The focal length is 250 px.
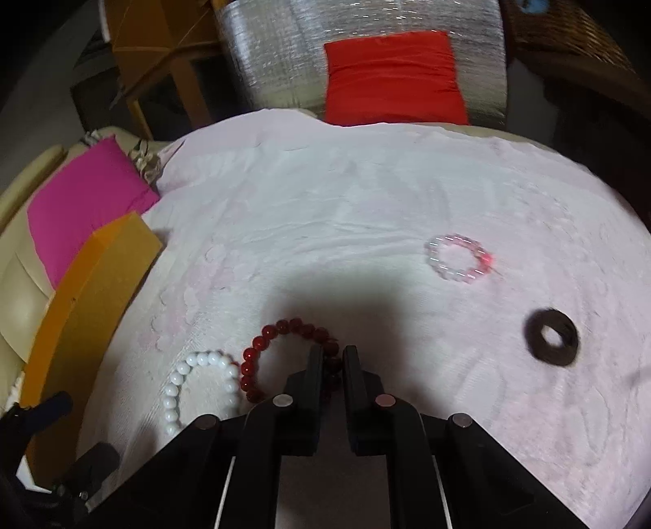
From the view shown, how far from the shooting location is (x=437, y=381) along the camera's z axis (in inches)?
4.44

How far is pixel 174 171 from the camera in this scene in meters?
0.517

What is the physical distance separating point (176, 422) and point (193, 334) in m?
0.069

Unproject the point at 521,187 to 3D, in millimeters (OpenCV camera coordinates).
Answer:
(214, -110, 202)

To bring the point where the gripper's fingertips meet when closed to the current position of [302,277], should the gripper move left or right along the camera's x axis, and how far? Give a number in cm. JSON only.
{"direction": "left", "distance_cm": 2.0}

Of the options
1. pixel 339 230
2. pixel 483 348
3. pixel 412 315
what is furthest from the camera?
pixel 339 230

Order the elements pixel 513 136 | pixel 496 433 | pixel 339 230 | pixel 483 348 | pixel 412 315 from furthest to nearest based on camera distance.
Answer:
1. pixel 513 136
2. pixel 339 230
3. pixel 412 315
4. pixel 483 348
5. pixel 496 433

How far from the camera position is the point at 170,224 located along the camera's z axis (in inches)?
12.80

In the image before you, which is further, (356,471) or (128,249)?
(128,249)

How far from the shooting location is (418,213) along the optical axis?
0.198 m

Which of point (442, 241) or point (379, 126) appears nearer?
point (442, 241)

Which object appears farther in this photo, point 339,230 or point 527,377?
point 339,230

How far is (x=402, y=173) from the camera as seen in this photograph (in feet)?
0.826

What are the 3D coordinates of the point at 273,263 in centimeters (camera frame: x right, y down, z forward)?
(-4.4, -1.9, 19.4)

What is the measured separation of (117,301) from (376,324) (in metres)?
0.271

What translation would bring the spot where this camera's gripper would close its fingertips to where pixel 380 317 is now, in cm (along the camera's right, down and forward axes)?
(2.9, -1.8, 1.4)

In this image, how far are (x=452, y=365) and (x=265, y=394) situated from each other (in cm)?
10.3

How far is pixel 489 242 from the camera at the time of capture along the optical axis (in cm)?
16.3

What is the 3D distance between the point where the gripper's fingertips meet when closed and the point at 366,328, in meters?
0.026

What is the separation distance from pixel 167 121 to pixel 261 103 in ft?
1.343

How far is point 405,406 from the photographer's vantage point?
7.6 cm

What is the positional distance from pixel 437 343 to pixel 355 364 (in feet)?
0.169

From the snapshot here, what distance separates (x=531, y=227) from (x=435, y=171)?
0.126 meters

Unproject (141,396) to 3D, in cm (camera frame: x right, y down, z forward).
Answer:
(-14.9, 8.7, 14.3)

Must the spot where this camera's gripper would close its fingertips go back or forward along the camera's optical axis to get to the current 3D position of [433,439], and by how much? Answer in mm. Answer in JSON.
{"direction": "back", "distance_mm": 64}

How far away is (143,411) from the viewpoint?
13.3cm

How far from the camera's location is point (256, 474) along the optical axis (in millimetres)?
47
